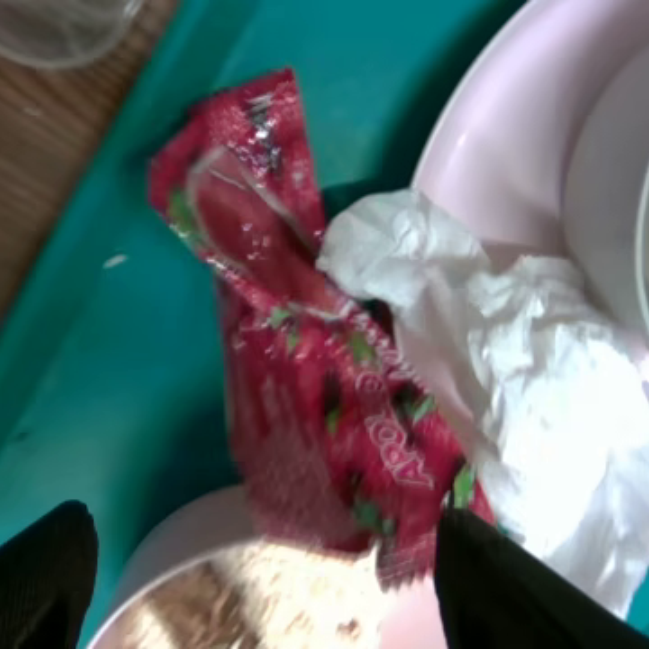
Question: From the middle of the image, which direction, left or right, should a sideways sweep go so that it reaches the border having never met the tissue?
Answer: left

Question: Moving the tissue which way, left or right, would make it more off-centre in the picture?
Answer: right

